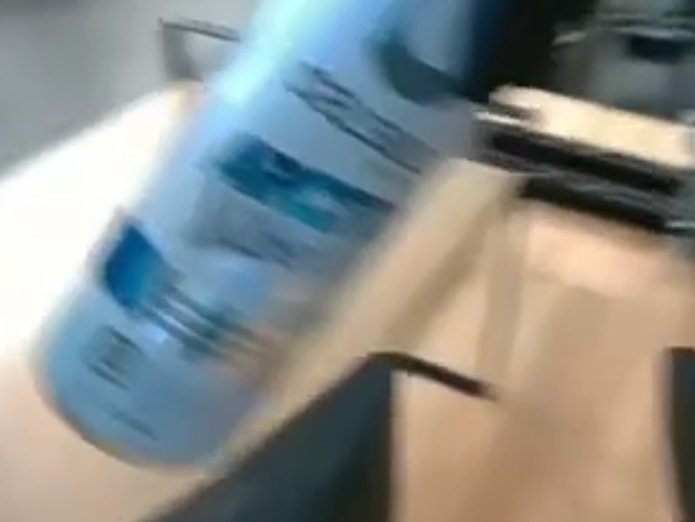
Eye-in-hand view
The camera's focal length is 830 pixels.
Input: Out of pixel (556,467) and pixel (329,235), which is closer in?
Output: Pixel (329,235).
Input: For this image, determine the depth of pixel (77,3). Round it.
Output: Roughly 316 cm.
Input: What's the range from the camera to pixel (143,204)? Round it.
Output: Roughly 20 cm.
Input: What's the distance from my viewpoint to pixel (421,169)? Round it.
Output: Roughly 19 cm.
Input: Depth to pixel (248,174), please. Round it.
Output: Roughly 19 cm.
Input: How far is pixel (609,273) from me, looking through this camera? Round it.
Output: Roughly 57 cm.
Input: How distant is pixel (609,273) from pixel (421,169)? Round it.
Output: Roughly 41 cm.
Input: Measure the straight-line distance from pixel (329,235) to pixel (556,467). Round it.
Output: Roughly 29 cm.
